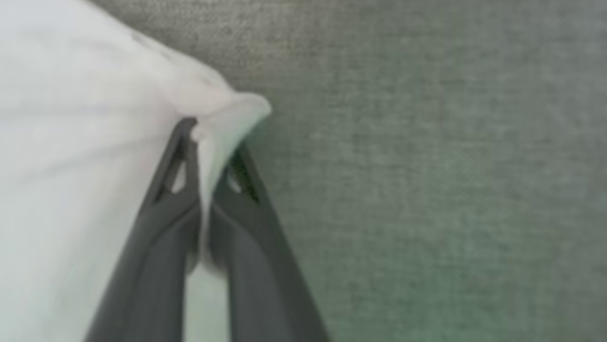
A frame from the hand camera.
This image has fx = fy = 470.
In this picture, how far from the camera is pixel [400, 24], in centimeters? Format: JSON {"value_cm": 9.2}
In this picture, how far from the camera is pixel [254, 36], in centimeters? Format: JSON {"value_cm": 9.1}
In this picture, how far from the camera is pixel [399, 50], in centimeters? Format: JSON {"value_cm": 9.3}
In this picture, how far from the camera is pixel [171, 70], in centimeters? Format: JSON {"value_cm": 8.9}
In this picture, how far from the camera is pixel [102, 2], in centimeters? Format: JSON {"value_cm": 8.8}
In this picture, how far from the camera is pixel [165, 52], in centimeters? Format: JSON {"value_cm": 8.9}
